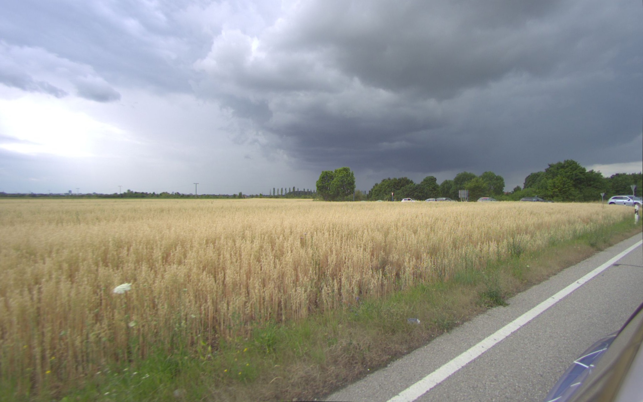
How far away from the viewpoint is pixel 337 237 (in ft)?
20.5

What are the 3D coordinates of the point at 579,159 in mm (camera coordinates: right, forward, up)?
(59098, 74755, 8156)

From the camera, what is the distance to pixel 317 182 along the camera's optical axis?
78.4m

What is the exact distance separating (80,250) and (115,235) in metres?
1.09

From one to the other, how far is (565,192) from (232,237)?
8652 cm

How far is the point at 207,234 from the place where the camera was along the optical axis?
5252mm

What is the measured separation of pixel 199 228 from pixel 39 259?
231 centimetres

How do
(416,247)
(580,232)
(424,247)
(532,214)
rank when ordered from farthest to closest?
1. (532,214)
2. (580,232)
3. (424,247)
4. (416,247)

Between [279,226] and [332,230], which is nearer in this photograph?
[279,226]

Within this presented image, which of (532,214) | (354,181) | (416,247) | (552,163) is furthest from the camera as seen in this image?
(552,163)

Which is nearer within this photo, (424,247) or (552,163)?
(424,247)

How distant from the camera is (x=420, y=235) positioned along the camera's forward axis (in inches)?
268

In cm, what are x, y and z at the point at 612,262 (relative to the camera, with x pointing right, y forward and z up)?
(646, 727, -137)

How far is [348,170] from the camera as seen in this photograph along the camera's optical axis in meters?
72.1

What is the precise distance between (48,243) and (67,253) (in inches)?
32.8

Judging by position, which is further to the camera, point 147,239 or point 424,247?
point 424,247

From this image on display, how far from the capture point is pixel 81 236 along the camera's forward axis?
4.44 m

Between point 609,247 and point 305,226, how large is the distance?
348 inches

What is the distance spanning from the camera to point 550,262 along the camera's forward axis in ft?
23.0

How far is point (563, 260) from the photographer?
719cm

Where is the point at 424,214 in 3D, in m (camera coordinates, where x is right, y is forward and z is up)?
(2.89, 8.93, -0.44)

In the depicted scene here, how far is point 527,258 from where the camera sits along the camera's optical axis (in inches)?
275

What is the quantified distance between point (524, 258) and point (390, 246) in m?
2.98
